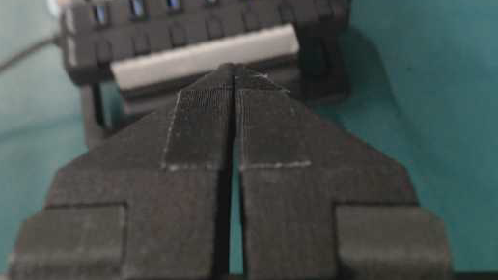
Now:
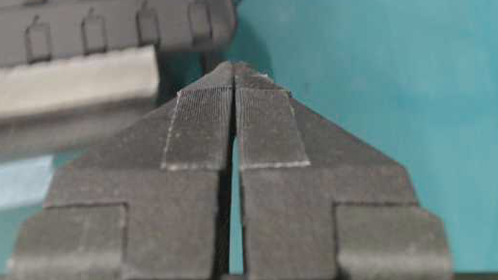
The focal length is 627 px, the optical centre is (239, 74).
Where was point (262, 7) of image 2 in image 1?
[367, 19]
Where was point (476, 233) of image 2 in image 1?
out of view
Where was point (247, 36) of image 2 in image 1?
[359, 39]
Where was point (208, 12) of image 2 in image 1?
[328, 0]
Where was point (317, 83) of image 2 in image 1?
[418, 67]
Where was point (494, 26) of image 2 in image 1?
out of view
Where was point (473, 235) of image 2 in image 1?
out of view
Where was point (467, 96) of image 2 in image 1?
out of view
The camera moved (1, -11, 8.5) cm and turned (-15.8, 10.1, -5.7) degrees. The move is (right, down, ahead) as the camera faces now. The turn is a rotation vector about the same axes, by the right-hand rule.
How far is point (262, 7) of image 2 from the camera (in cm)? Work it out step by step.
Match in image 1: (367, 19)
Lens distortion: small
Corrected for the turn = (367, 19) rotated by (15.8, -10.1, 5.7) degrees = (272, -153)
Shift in y = -153 − 7 = -160 px
Pixels from centre = -153 − 74 = -227 px
Depth = (focal length × move down − pixels from centre × move ahead) / shift = (627 × (-11) − (-227) × 8.5) / (-160) = (-6897 − (-1929.5)) / (-160) = -4967.5 / (-160) = 31.0 cm
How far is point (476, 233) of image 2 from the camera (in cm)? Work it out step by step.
Match in image 1: out of view, so can't triangulate
Estimated depth ≈ 30.0 cm
